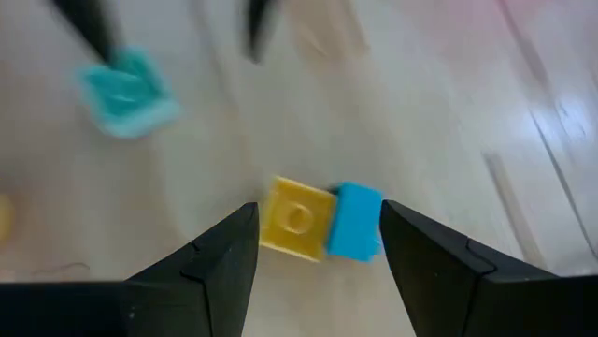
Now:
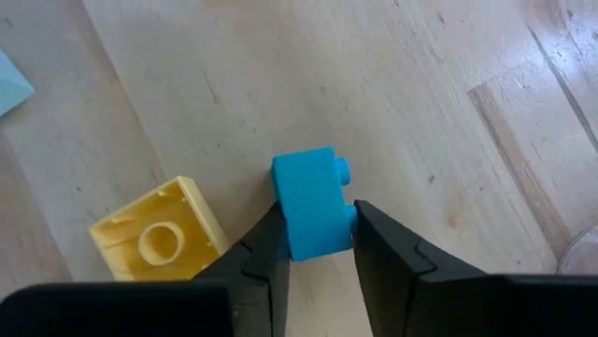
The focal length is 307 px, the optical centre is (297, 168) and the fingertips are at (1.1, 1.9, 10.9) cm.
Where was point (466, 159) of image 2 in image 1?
[479, 209]
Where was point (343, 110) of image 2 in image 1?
[391, 154]
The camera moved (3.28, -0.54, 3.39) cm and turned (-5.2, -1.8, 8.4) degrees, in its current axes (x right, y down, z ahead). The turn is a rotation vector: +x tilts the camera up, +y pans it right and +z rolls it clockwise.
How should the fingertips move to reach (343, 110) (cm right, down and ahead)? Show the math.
Match in image 1: (391, 154)
Lens distortion: small
With the camera's turn undone = (391, 154) rotated by (5.2, 1.8, -8.4) degrees = (397, 111)
Disparity in x = 397 - 343 = 54 px
Pixels from centre = 397 - 297 = 100 px
Depth = (focal length * move right - pixels from centre * move ahead) / disparity = (307 * 3.28 - 100 * 3.39) / 54 = (1006.96 - 339) / 54 = 667.96 / 54 = 12.4 cm
Right of the camera = (x - centre x) * depth / focal length = (343 - 297) * 12.4 / 307 = 1.9 cm
Down from the camera = (y - centre y) * depth / focal length = (110 - 168) * 12.4 / 307 = -2.3 cm
Offset = (right, down, depth) - fingertips = (1.9, -2.3, 12.4) - (1.1, 1.9, 10.9) = (0.8, -4.2, 1.5) cm
Between the fingers? no
